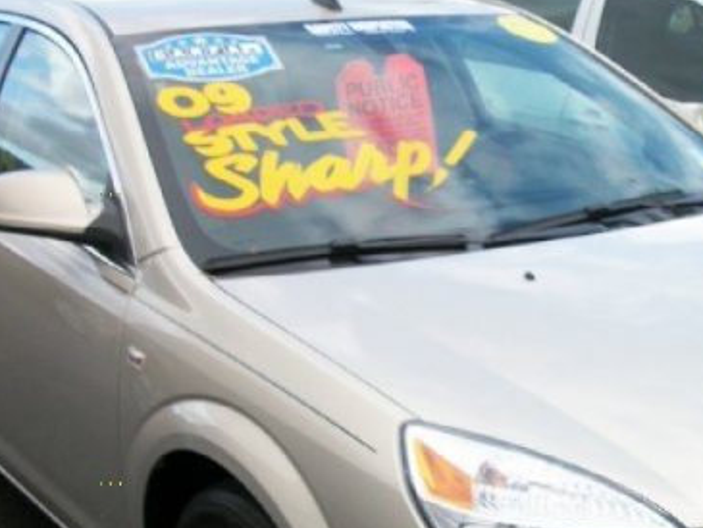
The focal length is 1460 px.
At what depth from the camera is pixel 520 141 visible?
365 centimetres

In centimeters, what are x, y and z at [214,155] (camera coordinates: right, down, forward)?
(-30, -24, 335)

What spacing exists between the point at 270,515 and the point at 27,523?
204cm

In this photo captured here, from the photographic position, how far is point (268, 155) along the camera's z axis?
3379 mm

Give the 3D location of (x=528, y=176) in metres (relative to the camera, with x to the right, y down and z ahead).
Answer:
(0.43, -0.21, 3.55)

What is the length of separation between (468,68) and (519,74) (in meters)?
0.16

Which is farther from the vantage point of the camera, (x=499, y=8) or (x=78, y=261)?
(x=499, y=8)

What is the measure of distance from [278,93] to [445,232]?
57 cm

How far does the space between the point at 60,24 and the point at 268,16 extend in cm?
54

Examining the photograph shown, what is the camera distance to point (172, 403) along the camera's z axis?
3.00m

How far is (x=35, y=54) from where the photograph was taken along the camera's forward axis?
400 cm

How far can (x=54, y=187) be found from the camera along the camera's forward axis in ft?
10.8

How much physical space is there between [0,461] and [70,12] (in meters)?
1.21

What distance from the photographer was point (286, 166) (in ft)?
11.0

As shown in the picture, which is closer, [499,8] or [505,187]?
[505,187]

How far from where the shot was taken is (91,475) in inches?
135

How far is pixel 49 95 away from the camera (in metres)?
3.86

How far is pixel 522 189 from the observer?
11.5 ft

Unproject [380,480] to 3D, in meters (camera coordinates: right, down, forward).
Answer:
(0.05, 0.36, 2.44)

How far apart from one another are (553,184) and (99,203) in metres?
1.07
